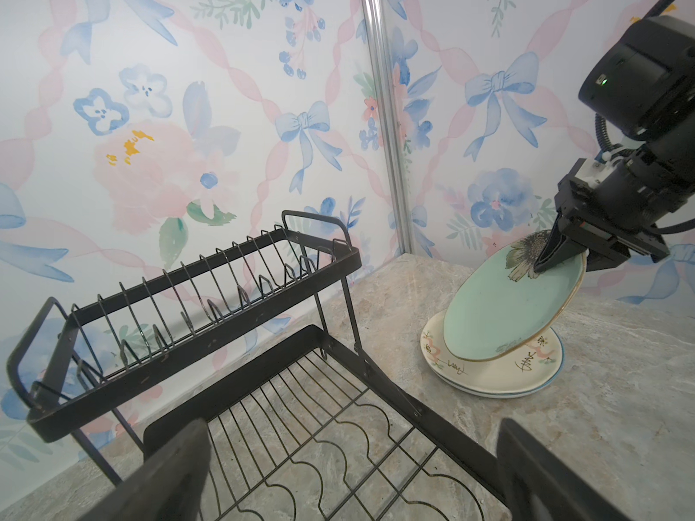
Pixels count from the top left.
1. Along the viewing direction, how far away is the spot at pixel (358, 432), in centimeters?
Maybe 38.7 centimeters.
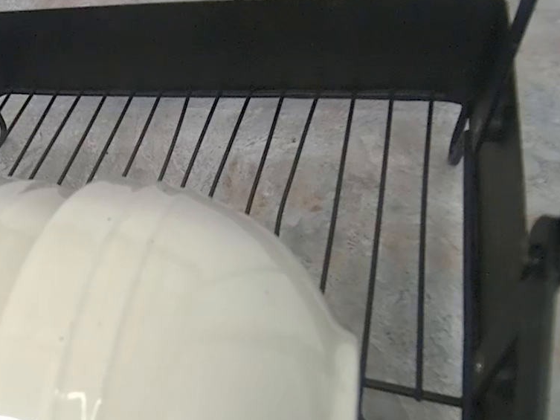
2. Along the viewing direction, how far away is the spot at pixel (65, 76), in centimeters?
Maybe 30.3 centimeters.
